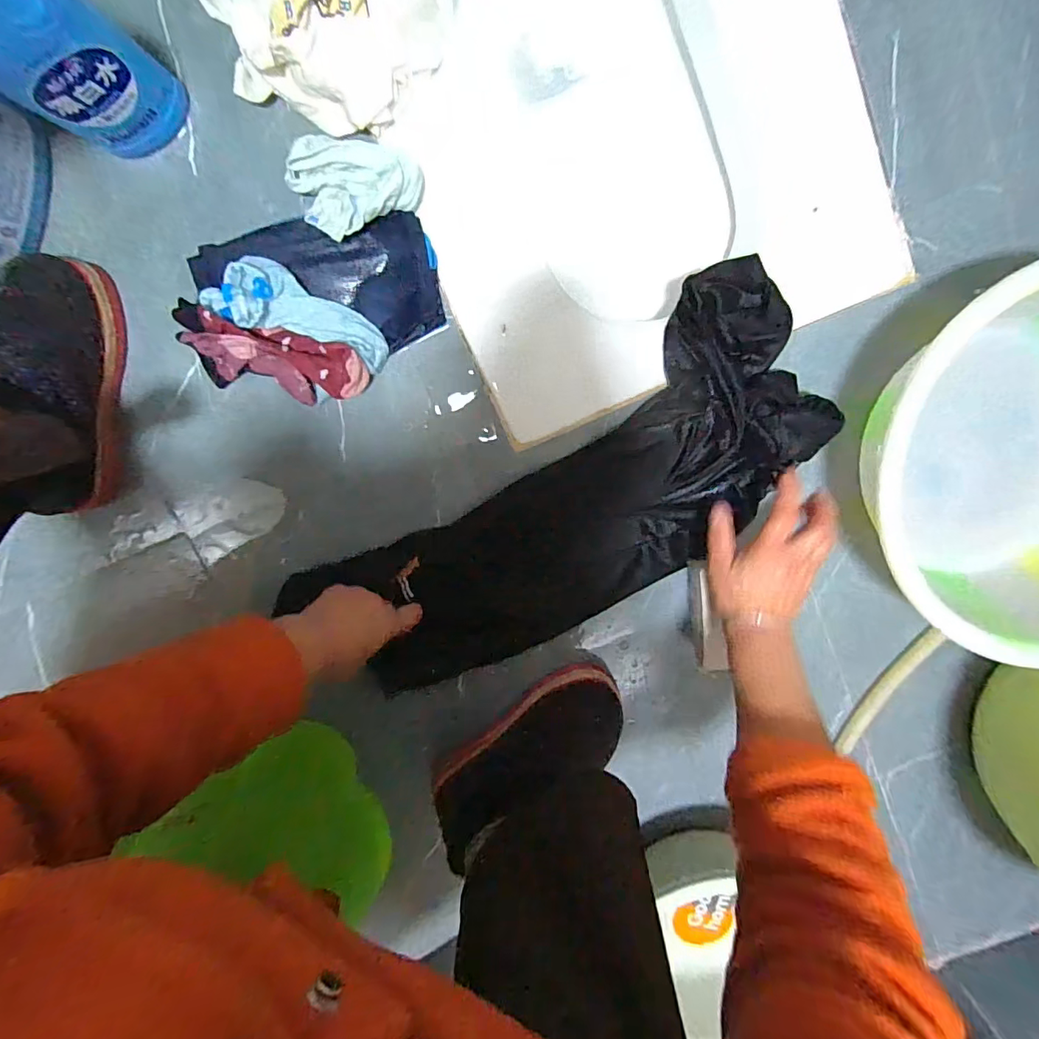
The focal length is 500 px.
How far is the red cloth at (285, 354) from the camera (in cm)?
46.7
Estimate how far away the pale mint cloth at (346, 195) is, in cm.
43.9
